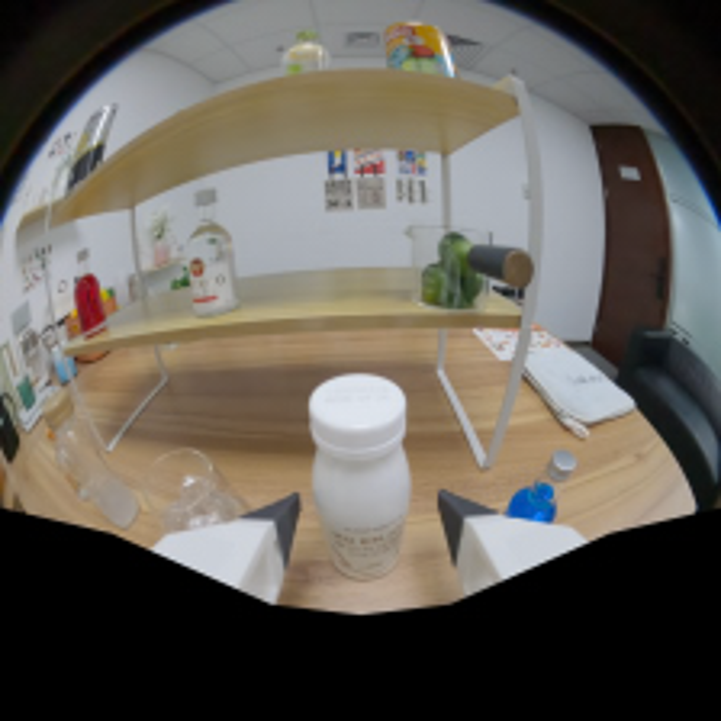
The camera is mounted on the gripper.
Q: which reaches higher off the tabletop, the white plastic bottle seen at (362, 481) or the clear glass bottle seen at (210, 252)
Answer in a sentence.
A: It's the clear glass bottle.
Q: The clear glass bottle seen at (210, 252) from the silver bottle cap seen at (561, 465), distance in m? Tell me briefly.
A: Around 0.265 m.
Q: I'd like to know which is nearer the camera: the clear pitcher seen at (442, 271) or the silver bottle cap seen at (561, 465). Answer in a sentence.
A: That would be the silver bottle cap.
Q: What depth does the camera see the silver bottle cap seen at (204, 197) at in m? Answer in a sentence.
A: It's 0.156 m away.
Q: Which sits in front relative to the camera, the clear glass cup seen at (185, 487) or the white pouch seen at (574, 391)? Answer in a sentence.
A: That would be the clear glass cup.
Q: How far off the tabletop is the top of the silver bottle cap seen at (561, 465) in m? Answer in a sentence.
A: It reaches 0.101 m.
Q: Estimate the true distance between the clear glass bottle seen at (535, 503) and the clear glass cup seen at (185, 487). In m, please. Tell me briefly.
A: roughly 0.263 m
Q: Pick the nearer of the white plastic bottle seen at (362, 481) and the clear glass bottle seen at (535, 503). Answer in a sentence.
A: It's the white plastic bottle.
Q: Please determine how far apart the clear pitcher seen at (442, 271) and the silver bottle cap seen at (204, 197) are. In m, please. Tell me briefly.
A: Close to 0.179 m.
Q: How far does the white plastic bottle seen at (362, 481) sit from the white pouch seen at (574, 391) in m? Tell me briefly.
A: Best guess: 0.377 m.
